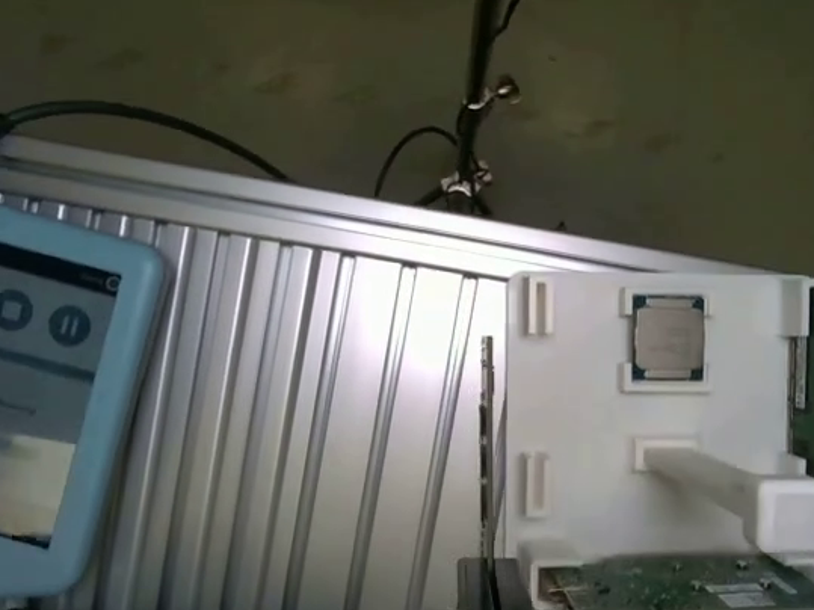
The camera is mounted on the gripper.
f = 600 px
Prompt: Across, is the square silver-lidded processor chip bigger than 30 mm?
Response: yes

